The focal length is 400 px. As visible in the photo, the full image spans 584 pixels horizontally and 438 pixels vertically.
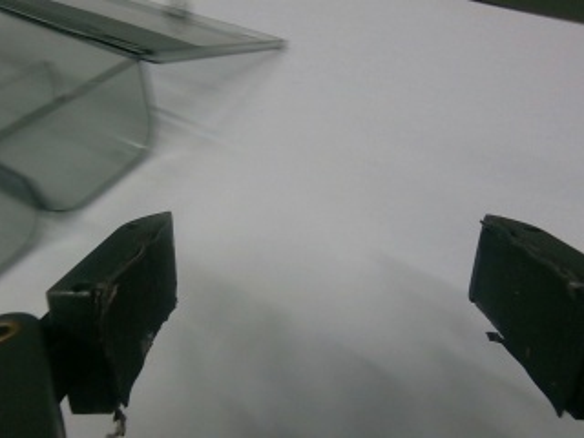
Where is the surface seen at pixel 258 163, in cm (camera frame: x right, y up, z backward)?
(-1.6, 2.6, -18.4)

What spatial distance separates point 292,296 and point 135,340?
0.241ft

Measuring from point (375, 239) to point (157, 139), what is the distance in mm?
113

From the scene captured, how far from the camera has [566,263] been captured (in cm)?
7.3

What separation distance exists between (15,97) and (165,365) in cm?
17.1

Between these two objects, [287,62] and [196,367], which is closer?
[196,367]

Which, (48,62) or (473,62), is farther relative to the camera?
(473,62)

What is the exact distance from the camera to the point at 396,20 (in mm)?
306

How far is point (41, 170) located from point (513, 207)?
18.9 centimetres

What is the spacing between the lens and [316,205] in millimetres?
169

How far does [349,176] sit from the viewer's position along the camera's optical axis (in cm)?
18.3

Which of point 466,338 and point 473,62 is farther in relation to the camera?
point 473,62

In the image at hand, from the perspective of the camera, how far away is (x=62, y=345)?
0.06m

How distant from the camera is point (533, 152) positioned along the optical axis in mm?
203

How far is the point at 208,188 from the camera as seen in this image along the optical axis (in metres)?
0.17

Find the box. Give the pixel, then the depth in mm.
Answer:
(26, 156), 127 mm

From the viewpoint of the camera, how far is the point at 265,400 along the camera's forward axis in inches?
4.55

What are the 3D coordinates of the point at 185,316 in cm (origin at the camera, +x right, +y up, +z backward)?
(-3.6, -3.3, -13.1)
